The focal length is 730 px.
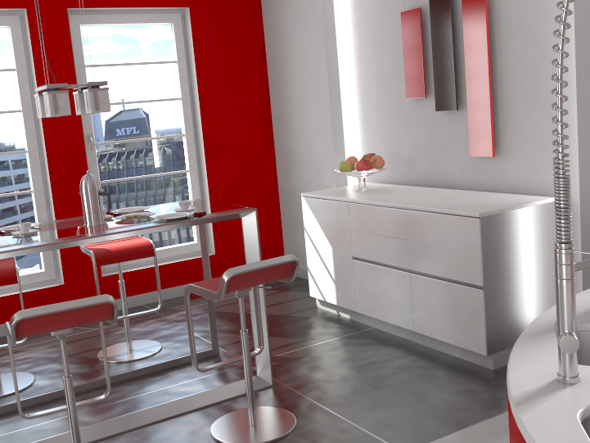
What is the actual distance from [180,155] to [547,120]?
3.20m

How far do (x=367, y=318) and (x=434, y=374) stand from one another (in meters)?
1.02

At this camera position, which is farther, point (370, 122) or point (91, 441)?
point (370, 122)

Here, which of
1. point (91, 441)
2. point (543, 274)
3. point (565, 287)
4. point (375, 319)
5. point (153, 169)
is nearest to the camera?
point (565, 287)

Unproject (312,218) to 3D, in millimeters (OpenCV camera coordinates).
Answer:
(126, -24, 5279)

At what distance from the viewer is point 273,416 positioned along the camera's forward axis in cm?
363

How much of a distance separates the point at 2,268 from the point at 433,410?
8.42ft

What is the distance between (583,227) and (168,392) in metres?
2.43

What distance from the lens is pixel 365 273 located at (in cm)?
481

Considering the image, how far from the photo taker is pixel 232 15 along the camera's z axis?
20.4 ft

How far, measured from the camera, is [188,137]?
246 inches

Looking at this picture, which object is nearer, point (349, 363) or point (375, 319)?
point (349, 363)

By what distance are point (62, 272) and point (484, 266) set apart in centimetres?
336

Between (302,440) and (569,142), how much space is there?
222 cm

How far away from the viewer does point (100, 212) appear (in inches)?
149

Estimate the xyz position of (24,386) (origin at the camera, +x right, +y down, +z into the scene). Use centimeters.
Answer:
(-161, 98, 437)

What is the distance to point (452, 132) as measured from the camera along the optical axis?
4866 mm

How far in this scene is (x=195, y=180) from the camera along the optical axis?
631 centimetres

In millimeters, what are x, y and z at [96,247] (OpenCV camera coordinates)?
(-1266, 166, 4639)

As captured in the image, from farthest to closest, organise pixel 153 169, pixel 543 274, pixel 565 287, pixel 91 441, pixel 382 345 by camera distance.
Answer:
pixel 153 169, pixel 382 345, pixel 543 274, pixel 91 441, pixel 565 287

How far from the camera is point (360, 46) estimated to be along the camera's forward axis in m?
5.58

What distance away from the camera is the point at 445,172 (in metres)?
4.98

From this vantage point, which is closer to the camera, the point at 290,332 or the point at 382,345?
the point at 382,345
